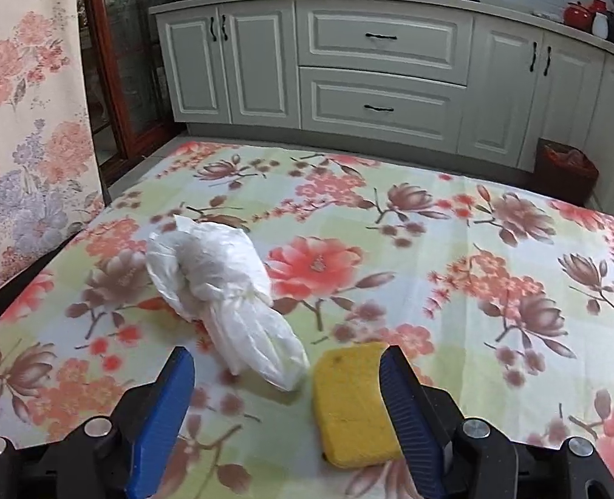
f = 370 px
When the spot at pixel (82, 139) and the floral-cloth desk seen at (496, 285) are compared by camera distance, the farther is the spot at pixel (82, 139).
The camera sees the spot at pixel (421, 307) at a depth of 0.27 meters.
A string stretched from the floral-cloth desk seen at (496, 285) to the spot at pixel (82, 139) would measure 0.73 meters.
The range from the camera to the spot at pixel (561, 335) is 0.24 meters.
From where the picture was taken, the spot at pixel (552, 415) is about 0.19 meters away.
The actual distance between the spot at pixel (389, 399) and the spot at pixel (561, 335) is close to 0.22 meters.
Of the spot at pixel (389, 399) and the spot at pixel (37, 113), the one farther from the camera is the spot at pixel (37, 113).
